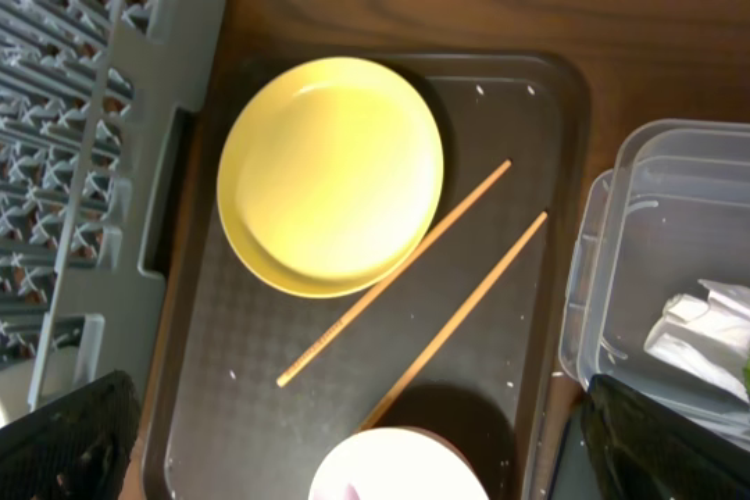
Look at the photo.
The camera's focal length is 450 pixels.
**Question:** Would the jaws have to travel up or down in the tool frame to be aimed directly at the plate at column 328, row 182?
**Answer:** down

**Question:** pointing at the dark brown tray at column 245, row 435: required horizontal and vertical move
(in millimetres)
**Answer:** 89 to the left, 218 down

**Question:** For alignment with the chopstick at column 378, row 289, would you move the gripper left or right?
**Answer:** right

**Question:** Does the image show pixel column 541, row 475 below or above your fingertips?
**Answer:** below

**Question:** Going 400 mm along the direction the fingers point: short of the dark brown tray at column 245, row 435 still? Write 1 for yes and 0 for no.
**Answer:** 0

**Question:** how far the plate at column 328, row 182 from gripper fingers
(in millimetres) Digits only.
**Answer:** 278

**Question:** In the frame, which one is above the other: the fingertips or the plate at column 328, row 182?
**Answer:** the plate at column 328, row 182

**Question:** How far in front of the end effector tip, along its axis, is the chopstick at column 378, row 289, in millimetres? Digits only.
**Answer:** 222

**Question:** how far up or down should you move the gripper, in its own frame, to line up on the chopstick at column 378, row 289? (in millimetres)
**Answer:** 97 down

